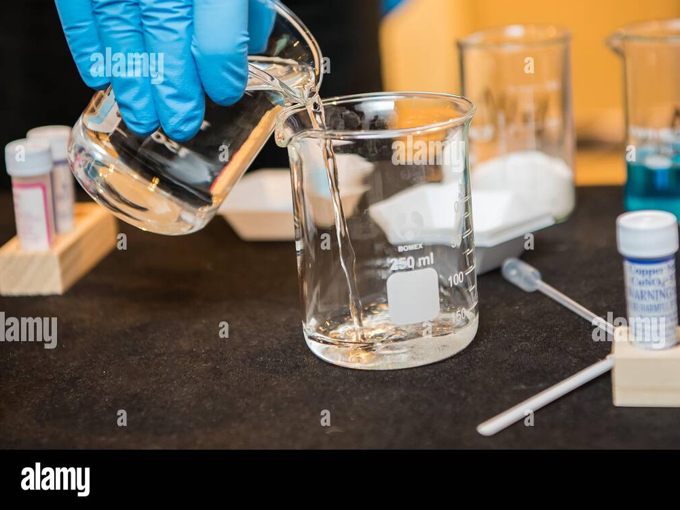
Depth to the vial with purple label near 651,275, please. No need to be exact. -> It's roughly 0.55 meters from the lens.
